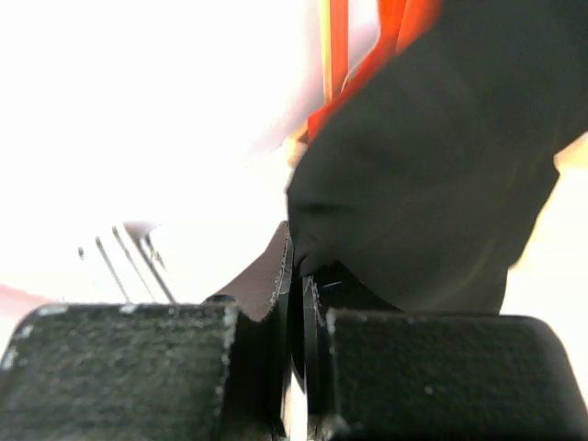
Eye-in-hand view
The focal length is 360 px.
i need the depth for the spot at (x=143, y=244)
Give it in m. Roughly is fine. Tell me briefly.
Around 0.61 metres.
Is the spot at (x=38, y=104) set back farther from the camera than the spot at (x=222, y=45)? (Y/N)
N
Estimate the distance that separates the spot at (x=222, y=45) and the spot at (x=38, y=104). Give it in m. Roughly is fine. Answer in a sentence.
I get 0.25 metres.
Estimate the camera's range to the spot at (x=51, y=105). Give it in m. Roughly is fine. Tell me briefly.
0.43 metres from the camera.
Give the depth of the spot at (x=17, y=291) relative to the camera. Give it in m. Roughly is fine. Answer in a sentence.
That's 0.52 metres.
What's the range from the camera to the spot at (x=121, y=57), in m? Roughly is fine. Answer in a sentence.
Its depth is about 0.46 metres.
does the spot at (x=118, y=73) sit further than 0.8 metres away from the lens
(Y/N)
N
